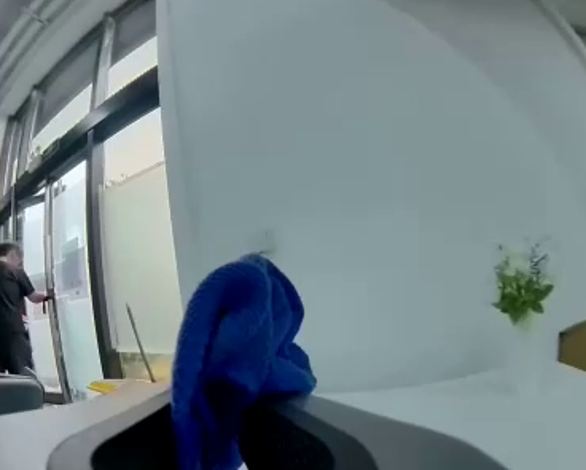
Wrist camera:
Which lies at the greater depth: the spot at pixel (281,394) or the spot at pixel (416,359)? That would be the spot at pixel (416,359).
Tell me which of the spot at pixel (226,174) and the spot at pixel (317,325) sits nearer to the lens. The spot at pixel (317,325) is the nearer one.
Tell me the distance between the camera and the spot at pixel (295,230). It's about 34.8 inches away.
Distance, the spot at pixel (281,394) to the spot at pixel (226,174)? ~37.7 inches
